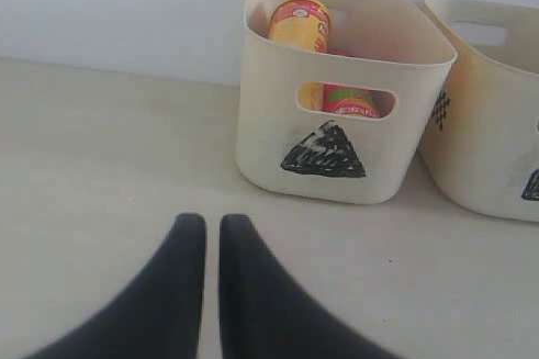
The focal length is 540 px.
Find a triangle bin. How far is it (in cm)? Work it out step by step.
Position in the image: (260, 141)
Edge pixels: (241, 80), (432, 106)
Size in the image = sqrt((432 - 241)^2 + (106 - 80)^2) = 193 px
Actual size ≈ 15.3 cm
Depth = focal length * actual size / size in the image = 540 * 15.3 / 193 = 42.8 cm
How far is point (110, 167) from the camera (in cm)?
48.9
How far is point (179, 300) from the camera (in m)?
0.08
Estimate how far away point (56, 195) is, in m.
0.44
